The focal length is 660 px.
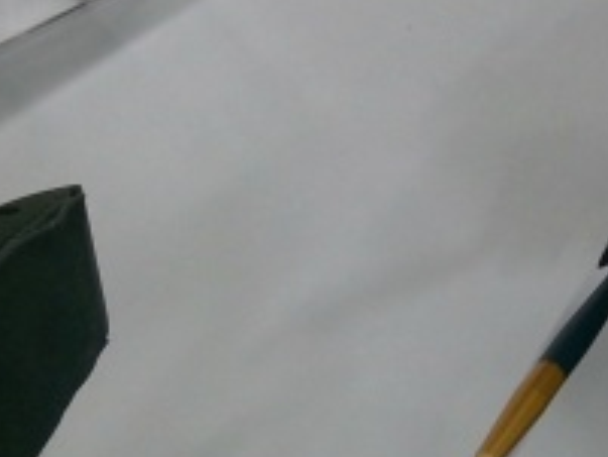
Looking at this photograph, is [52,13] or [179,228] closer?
[179,228]

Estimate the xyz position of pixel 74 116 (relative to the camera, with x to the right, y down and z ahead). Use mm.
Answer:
(-78, -38, 235)

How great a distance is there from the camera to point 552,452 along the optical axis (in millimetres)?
217

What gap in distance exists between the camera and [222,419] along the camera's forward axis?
0.197 m

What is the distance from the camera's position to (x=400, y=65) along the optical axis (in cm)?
28.6

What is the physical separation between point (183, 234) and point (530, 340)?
5.17 inches

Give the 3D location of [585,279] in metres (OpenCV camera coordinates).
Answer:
(0.113, 0.021, 0.256)

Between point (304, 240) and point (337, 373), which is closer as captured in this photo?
point (337, 373)

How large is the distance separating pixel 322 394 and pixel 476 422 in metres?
0.055

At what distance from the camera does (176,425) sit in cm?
19.3

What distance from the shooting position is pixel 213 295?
0.708ft

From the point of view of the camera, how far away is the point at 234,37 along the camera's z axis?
0.885ft

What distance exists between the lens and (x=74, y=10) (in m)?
0.255

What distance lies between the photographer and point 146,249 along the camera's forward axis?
218 mm

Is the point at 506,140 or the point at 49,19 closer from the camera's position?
the point at 49,19

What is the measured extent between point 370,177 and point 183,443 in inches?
4.74

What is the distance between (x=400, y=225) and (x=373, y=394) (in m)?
0.067
